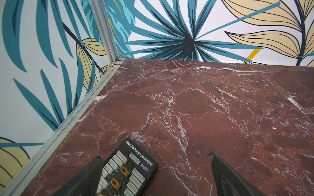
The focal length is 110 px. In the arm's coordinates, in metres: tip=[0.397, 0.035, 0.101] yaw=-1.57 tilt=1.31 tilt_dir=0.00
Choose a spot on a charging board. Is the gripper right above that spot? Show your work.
Charging board: pixel (132, 168)
Where the gripper would land: (157, 185)
Error right in the image ≈ -0.034 m
Error up in the image ≈ 0.017 m
Image right, in the arm's axes = (cos(yaw), sin(yaw)) = (cos(-1.57), sin(-1.57)) = (0.001, -1.000)
Image up, in the arm's axes = (-sin(yaw), cos(yaw)) = (1.000, 0.001)
Move = error right × image right + error up × image up = -0.034 × (0.001, -1.000) + 0.017 × (1.000, 0.001) = (0.017, 0.034) m
New position = tip + move = (0.397, 0.035) + (0.017, 0.034) = (0.414, 0.069) m
Distance to move = √(0.017² + 0.034²) = 0.038 m
Lined up (within 0.02 m)? 0.038 ≥ 0.02, so no
